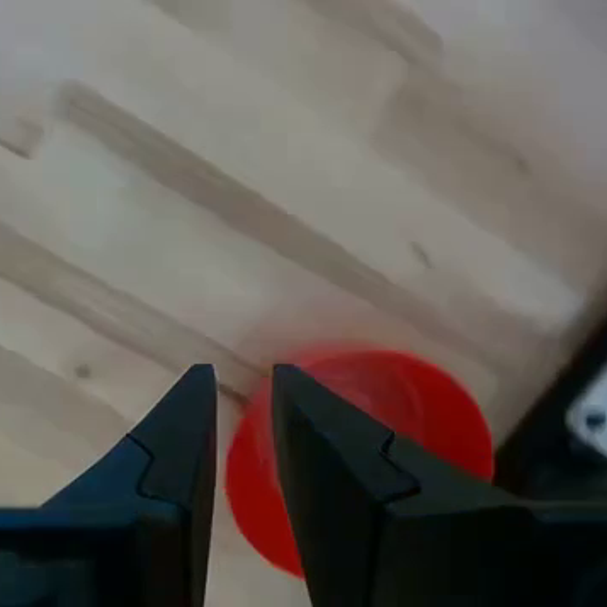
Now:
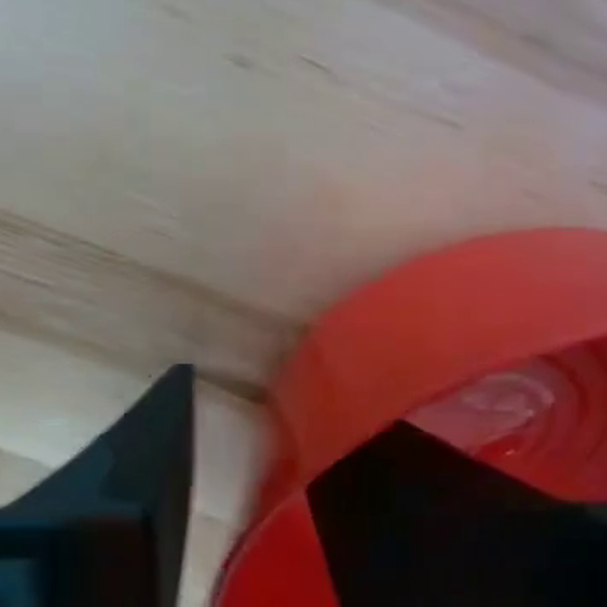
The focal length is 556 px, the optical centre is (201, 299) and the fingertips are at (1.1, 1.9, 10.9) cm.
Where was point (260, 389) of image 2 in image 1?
[242, 396]
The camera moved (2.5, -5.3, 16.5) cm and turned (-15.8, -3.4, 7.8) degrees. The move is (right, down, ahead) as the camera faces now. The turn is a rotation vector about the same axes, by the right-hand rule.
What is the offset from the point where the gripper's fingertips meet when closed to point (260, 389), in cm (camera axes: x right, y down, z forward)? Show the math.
Same point in image 1: (242, 396)
Lens distortion: small
Corrected for the turn = (242, 396) rotated by (15.8, 3.4, -7.8) degrees = (277, 233)
Shift in y = 233 - 389 = -156 px
Pixels from centre = 233 - 299 = -66 px
Depth = (focal length * move down - pixels from centre * move ahead) / shift = (556 * (-5.3) - (-66) * 16.5) / (-156) = (-2946.8 - (-1089)) / (-156) = -1857.8 / (-156) = 11.9 cm
Right of the camera = (x - centre x) * depth / focal length = (260 - 201) * 11.9 / 556 = 1.3 cm
Down from the camera = (y - centre y) * depth / focal length = (389 - 299) * 11.9 / 556 = 1.9 cm
From the fingertips = (right, down, depth) - fingertips = (1.3, 1.9, 11.9) - (1.1, 1.9, 10.9) = (0.2, 0.0, 1.0) cm
Would closing now pinch that exact spot? maybe
